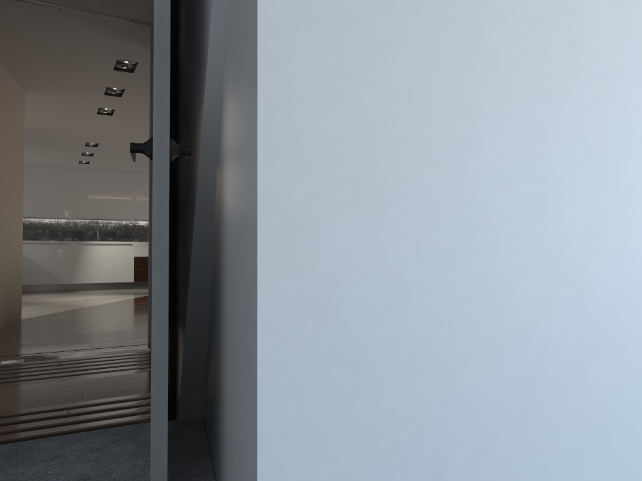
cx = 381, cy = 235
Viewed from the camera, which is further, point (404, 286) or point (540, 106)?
point (540, 106)

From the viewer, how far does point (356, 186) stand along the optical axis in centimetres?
99

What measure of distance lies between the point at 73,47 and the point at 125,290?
724 centimetres

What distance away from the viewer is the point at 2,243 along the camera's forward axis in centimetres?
525

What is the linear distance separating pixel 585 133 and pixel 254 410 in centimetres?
88

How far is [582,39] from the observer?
3.95 ft

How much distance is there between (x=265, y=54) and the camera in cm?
94

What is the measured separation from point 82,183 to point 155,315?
1165 cm

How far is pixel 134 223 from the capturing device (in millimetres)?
12289

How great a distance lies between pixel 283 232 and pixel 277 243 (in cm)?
2

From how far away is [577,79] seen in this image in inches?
47.0

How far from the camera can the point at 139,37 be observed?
4.58 metres

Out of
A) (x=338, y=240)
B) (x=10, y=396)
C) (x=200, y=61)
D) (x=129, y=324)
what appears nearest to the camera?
(x=338, y=240)

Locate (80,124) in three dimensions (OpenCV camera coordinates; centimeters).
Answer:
(-414, -152, 759)

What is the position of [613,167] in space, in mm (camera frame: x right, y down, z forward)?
(515, -150, 1226)

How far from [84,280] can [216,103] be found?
11121 mm

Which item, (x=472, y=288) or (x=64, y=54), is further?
(x=64, y=54)

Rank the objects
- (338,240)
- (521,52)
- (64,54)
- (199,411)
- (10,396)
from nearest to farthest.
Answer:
1. (338,240)
2. (521,52)
3. (199,411)
4. (10,396)
5. (64,54)

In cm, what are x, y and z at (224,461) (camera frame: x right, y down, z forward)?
(-41, 59, 143)

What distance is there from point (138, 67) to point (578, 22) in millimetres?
5102

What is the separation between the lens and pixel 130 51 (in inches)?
193

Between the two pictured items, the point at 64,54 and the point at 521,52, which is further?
the point at 64,54

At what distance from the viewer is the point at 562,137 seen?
1173 millimetres
